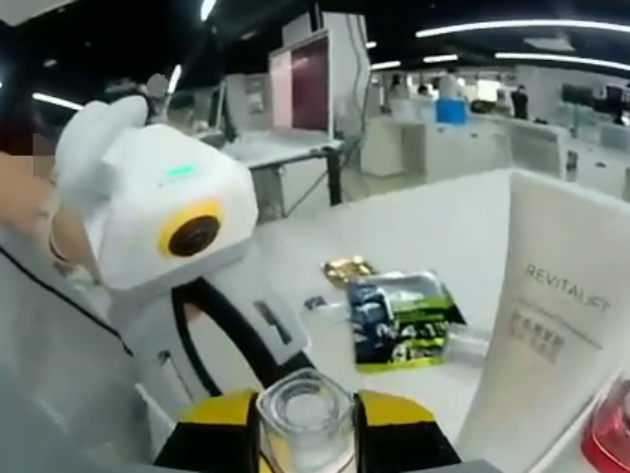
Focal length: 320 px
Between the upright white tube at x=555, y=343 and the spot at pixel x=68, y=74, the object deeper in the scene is the spot at pixel x=68, y=74.
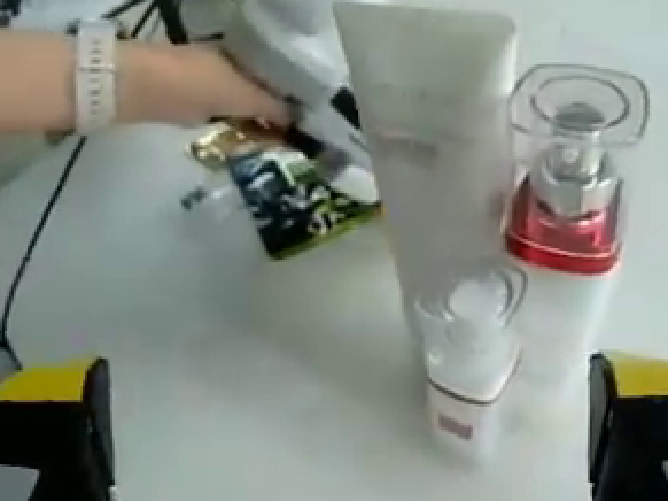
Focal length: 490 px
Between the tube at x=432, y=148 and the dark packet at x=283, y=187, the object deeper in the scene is the dark packet.
